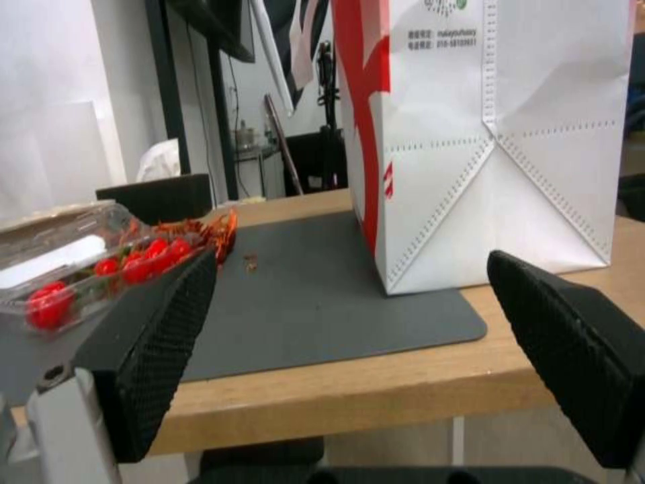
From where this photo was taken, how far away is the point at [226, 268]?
Roughly 42.5 cm from the viewpoint.
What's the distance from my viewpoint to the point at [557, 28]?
Estimated at 24.1 cm.
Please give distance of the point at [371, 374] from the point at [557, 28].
Straight line: 23.4 cm.
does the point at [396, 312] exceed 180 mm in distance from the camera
yes
